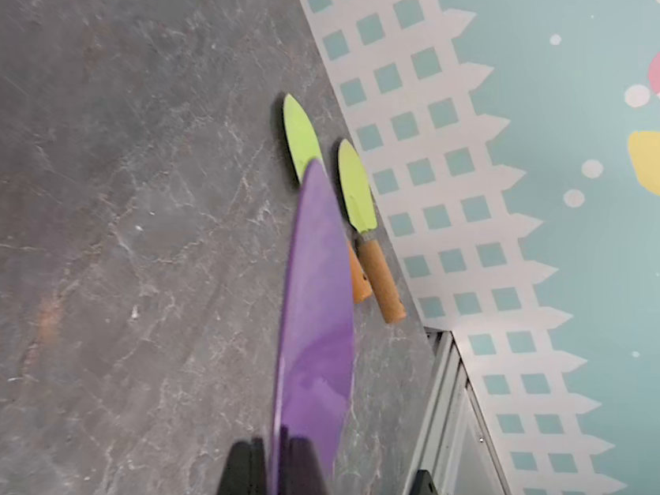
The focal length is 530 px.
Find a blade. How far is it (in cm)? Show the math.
Pixel: (350, 168)
Endpoints: (344, 141), (366, 232)
Size in the image = √((366 - 344)² + (232 - 141)²) = 94 px
Actual size ≈ 9.7 cm
Distance = focal length · actual size / size in the image = 530 · 9.7 / 94 = 54.7 cm
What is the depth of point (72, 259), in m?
0.285
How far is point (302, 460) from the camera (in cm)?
8.7
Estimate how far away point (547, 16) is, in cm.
55.9
